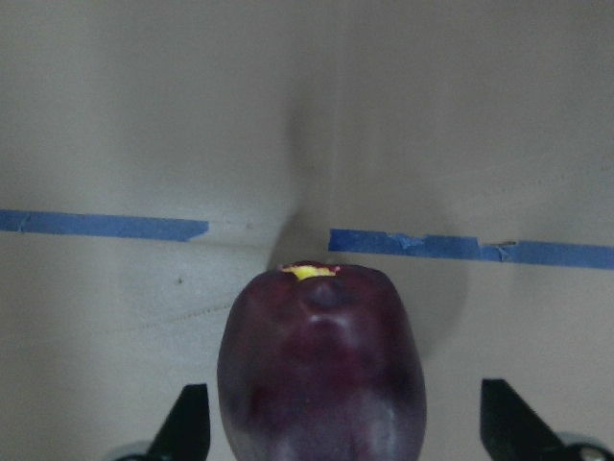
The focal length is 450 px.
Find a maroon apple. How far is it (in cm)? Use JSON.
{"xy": [320, 381], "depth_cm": 13.6}
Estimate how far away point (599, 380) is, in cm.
19.5
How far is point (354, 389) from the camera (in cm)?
13.6
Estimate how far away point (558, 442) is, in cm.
11.2
